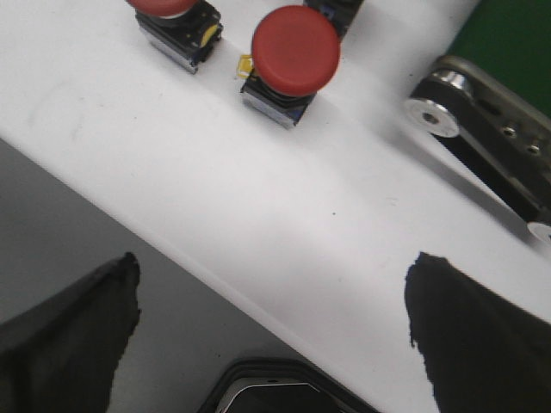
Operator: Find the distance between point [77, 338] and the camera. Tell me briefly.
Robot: Looks like 8.3 centimetres.
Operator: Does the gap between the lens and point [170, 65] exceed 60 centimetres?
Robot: Nope
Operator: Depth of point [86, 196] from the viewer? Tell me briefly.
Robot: Maybe 24.2 centimetres.
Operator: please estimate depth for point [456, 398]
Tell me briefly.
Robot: About 9.3 centimetres from the camera.
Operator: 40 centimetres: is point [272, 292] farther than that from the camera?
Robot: Nope
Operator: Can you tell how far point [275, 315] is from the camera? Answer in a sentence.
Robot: It's 24.2 centimetres away.
